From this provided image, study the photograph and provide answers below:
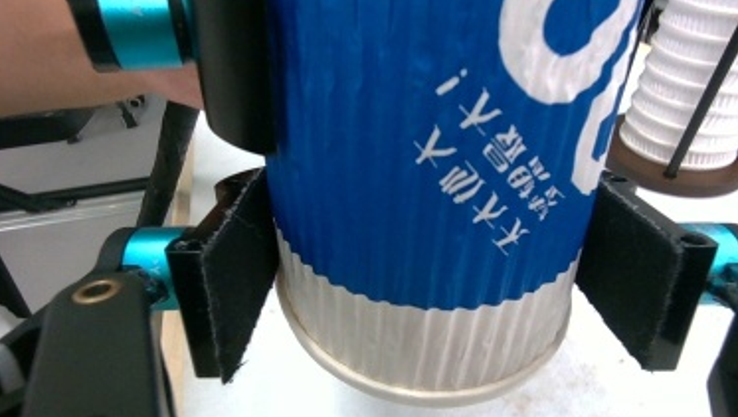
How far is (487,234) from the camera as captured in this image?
0.070 meters

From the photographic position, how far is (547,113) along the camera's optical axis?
0.062 m

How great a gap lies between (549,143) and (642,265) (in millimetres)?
33

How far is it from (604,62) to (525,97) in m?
0.013

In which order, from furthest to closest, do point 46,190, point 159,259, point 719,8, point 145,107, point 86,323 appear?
point 145,107
point 46,190
point 719,8
point 159,259
point 86,323

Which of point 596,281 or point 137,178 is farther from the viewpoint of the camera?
point 137,178

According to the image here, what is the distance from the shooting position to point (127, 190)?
53.77 inches

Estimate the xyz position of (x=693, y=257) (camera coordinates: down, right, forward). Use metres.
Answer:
(0.008, 0.053, 0.068)

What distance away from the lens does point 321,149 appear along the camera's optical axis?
0.251 feet

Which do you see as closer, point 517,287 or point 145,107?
point 517,287

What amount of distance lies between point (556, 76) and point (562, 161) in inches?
0.55

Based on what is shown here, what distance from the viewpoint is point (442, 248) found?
71 mm

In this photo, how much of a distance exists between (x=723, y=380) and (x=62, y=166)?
71.32 inches

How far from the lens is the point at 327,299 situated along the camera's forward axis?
0.277 ft

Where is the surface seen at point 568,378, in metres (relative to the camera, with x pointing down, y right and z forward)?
(0.078, 0.092, 0.191)

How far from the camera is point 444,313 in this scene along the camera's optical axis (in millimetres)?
77

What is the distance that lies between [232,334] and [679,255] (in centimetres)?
8.1

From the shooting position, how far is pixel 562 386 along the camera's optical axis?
0.188 meters

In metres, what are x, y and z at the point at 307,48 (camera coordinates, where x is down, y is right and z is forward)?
(-0.026, -0.010, 0.070)

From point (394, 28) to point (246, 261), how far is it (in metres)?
0.053

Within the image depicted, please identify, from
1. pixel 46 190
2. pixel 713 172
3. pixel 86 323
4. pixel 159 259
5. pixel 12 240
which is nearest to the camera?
pixel 86 323

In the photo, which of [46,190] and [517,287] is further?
[46,190]

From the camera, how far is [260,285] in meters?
0.094
